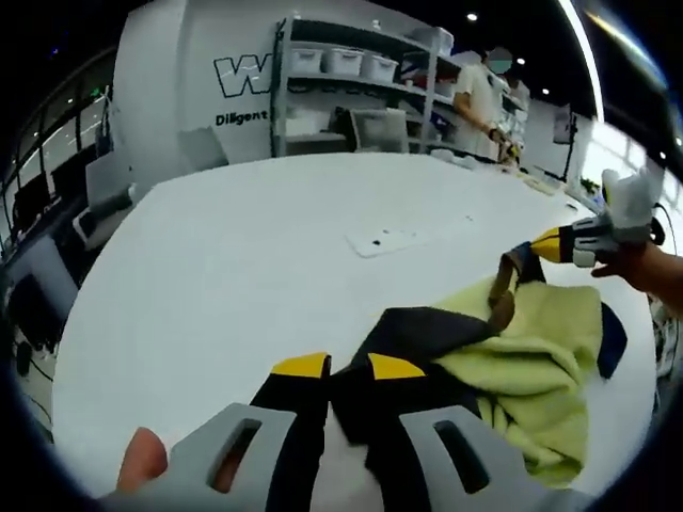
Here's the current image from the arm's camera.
How far does the navy sleeve at pixel (416, 332) lie from the point of view of this shot, in mm? 147 mm
depth from camera for the white table at pixel (235, 267)
Use mm. 240 mm
Roughly how far is the navy sleeve at pixel (416, 332) from the white table at pixel (235, 267) in the actual scene, in mm? 204 mm
The point at (303, 88) or the socket plate at pixel (390, 237): which one is nearer the camera? the socket plate at pixel (390, 237)
